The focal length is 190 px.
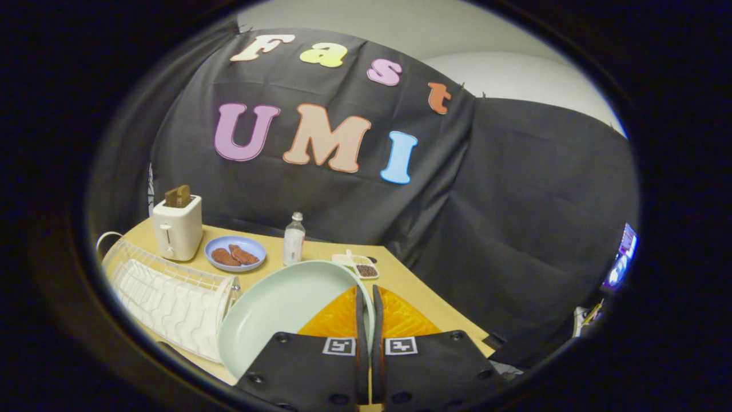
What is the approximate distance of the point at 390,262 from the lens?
2.500 ft

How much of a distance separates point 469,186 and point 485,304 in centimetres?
80.9

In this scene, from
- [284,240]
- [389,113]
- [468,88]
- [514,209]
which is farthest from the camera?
[468,88]

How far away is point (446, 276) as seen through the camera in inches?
39.89

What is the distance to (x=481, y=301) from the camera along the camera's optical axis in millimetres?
788

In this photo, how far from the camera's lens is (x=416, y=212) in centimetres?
108.2

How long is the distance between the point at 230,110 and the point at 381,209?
1.01m

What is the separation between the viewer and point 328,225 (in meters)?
0.92

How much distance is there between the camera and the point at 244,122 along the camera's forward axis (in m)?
0.64

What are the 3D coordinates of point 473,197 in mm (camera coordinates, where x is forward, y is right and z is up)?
(1010, 629, 110)

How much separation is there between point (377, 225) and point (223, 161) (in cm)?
87.3

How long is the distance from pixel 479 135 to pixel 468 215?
64.8 cm

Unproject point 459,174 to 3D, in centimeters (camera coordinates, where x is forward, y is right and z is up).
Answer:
(111.4, 59.5, 29.3)

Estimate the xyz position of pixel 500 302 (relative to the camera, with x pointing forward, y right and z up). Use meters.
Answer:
(0.694, 0.688, -0.540)

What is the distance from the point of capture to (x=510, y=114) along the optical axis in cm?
80.2

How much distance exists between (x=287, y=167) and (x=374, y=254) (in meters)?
0.60

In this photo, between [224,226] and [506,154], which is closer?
[224,226]

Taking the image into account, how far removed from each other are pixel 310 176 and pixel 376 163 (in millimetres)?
340

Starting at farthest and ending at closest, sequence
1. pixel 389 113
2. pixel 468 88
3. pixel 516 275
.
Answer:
1. pixel 468 88
2. pixel 389 113
3. pixel 516 275

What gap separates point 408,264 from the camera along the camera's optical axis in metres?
1.14

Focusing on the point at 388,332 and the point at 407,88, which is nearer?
the point at 388,332

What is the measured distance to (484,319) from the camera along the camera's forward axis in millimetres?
721
